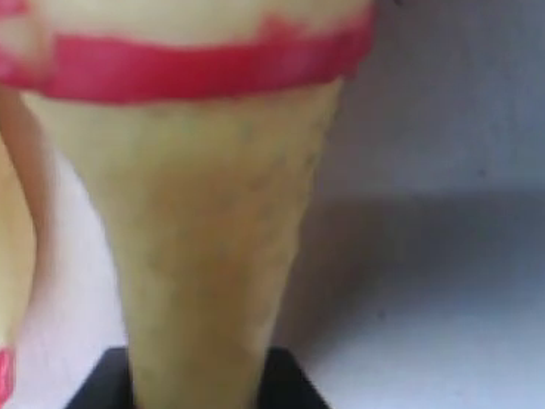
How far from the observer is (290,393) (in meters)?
0.100

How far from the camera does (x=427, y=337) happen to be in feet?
0.408

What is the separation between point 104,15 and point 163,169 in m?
0.017

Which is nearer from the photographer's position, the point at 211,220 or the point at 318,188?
the point at 211,220

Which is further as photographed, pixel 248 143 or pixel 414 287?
pixel 414 287

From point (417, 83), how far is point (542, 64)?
0.017 meters

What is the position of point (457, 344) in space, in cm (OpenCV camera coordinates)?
(3.0, 2.3, 12.3)

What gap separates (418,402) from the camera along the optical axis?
128 millimetres

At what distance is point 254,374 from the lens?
0.321ft

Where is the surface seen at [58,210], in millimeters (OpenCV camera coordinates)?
(-46, 1, 152)

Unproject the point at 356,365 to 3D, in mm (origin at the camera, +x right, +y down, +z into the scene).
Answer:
(15, 28, 131)

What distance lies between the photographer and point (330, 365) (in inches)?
5.24

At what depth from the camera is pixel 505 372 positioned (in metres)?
0.120

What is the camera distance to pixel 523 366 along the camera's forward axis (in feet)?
0.390

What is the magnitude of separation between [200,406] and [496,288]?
5.1cm

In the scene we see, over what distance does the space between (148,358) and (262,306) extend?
16 mm

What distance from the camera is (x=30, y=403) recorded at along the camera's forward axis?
0.170 meters

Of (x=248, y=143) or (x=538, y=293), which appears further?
(x=538, y=293)

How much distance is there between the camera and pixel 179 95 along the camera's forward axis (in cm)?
7.1

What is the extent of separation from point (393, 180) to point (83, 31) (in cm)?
6.5

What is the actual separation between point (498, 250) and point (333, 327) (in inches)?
1.24
